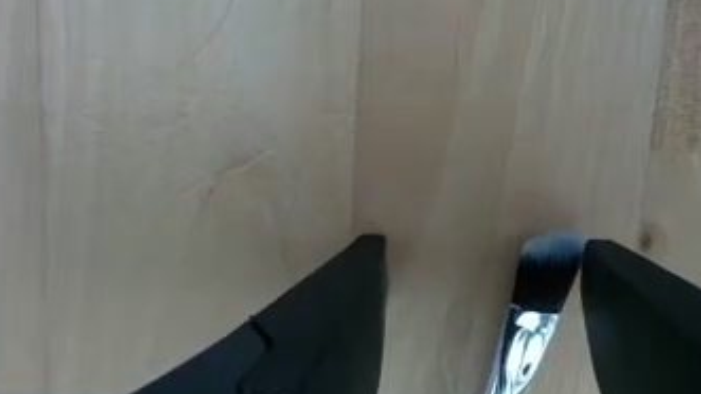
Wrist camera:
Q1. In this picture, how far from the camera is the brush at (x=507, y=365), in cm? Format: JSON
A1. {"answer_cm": 9.7}

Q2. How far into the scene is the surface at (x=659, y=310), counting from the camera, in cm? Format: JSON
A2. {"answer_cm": 7.7}

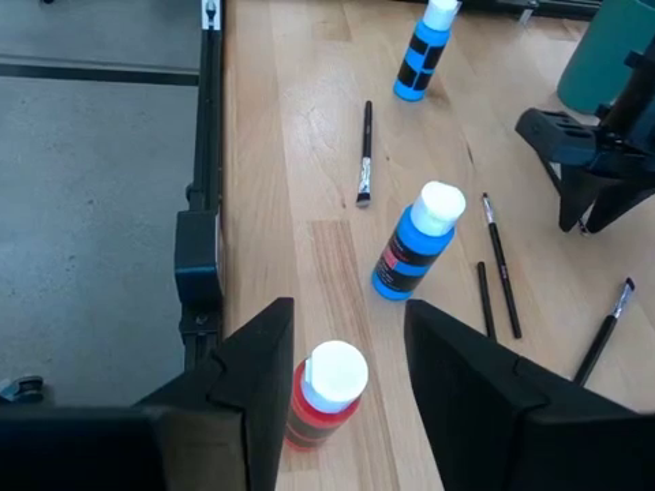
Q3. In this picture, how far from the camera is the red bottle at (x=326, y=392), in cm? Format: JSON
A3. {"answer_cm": 18.5}

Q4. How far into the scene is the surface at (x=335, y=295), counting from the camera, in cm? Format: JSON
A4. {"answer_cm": 32.4}

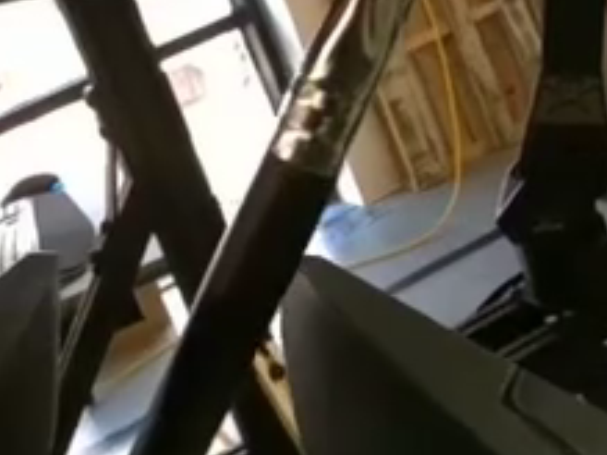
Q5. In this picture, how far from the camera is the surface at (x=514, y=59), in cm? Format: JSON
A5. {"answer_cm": 367.7}

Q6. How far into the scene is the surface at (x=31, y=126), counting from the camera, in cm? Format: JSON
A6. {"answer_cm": 301.8}

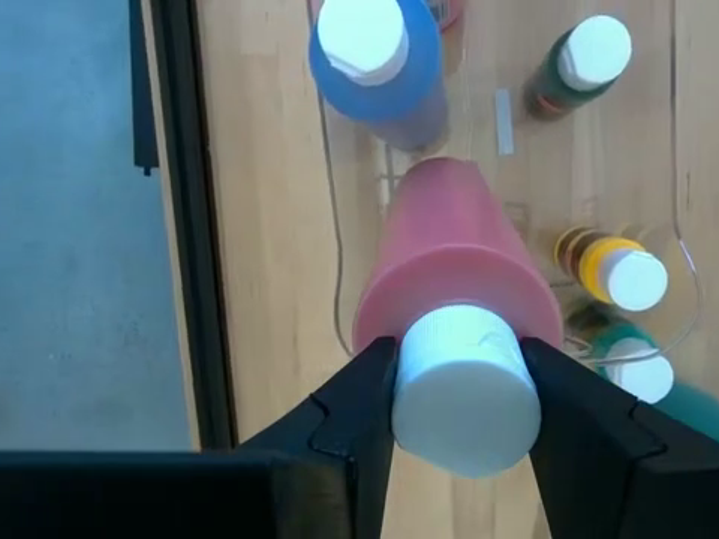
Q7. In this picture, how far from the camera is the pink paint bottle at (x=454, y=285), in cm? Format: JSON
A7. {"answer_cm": 10.4}

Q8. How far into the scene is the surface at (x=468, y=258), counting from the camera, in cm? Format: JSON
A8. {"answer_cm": 10.2}

